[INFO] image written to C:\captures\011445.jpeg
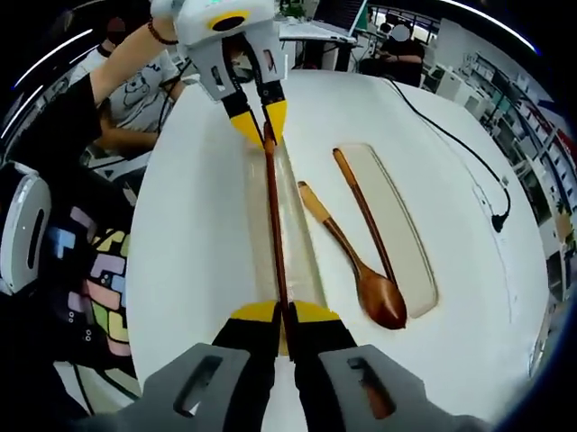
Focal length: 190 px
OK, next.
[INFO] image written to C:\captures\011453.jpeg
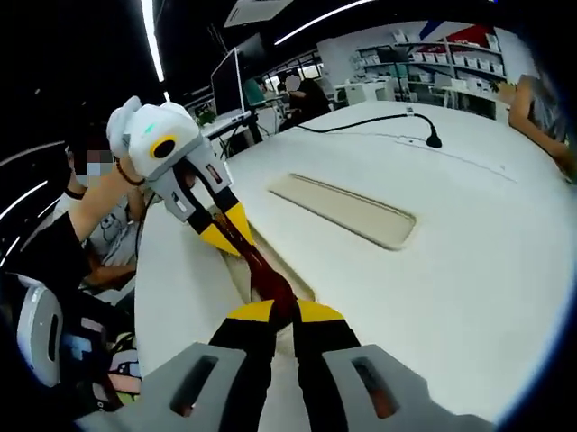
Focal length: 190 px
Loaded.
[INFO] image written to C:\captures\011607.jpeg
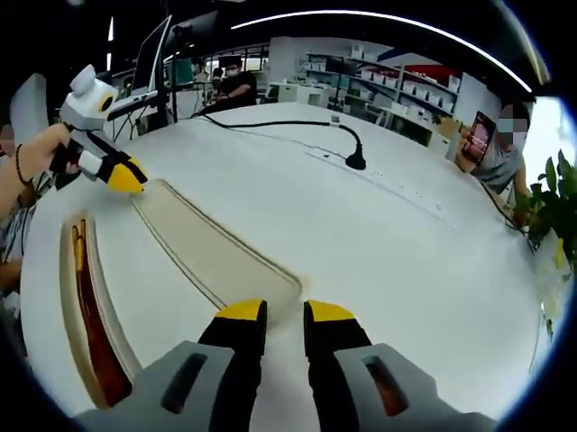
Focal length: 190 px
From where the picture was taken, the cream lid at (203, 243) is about 15.8 centimeters away.
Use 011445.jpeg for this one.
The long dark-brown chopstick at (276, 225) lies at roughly 16.8 centimeters from the camera.
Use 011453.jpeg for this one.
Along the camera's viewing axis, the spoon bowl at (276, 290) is 14.9 centimeters out.
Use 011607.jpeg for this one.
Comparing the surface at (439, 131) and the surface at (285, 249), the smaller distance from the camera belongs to the surface at (285, 249).
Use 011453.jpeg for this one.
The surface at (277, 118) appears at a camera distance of 192.9 centimeters.
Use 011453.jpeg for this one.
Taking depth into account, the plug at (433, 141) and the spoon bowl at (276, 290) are 39.1 centimeters apart.
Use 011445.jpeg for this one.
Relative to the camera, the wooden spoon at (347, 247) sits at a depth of 17.6 centimeters.
